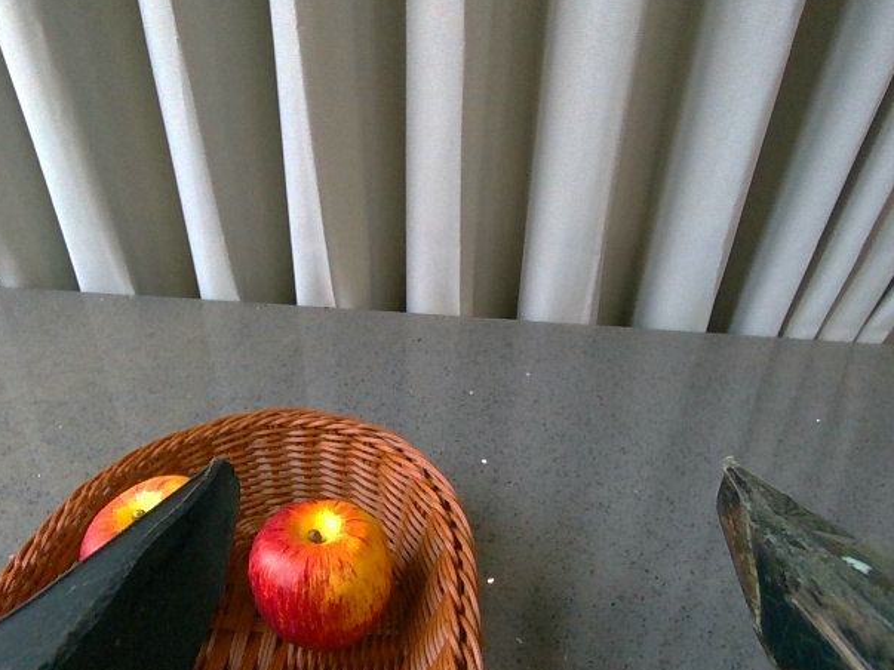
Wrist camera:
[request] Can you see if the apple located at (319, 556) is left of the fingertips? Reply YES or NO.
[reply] YES.
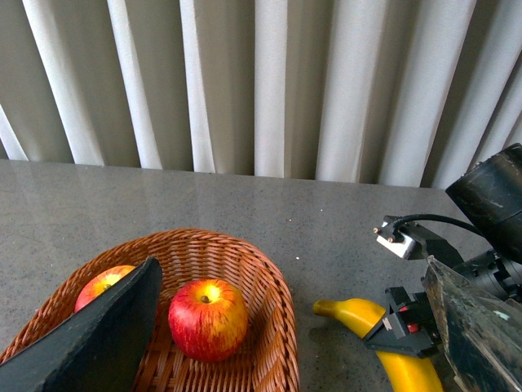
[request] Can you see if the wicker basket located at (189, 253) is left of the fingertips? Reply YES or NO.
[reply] YES.
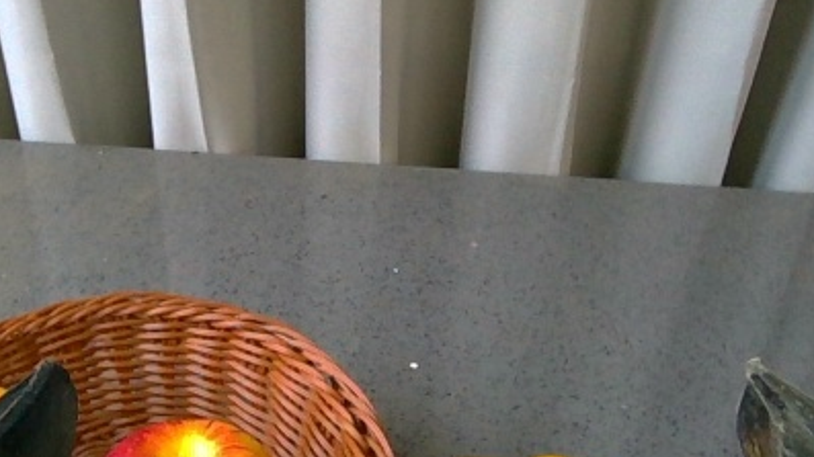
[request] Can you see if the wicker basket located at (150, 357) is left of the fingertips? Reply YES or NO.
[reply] YES.
